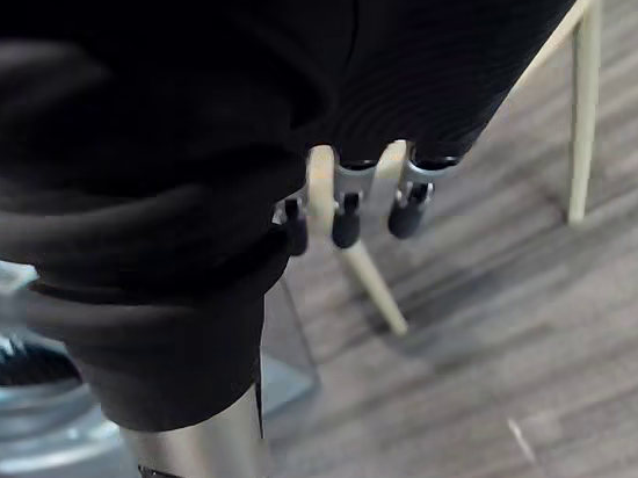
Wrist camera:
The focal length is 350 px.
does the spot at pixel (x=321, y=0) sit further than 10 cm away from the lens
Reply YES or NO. NO
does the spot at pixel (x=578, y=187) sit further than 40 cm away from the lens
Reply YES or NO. YES
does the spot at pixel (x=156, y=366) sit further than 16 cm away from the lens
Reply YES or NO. NO
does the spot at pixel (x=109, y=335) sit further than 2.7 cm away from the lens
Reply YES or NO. YES
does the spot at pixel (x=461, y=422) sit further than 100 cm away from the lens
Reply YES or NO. NO
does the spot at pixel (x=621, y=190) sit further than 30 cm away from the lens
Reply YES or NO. YES
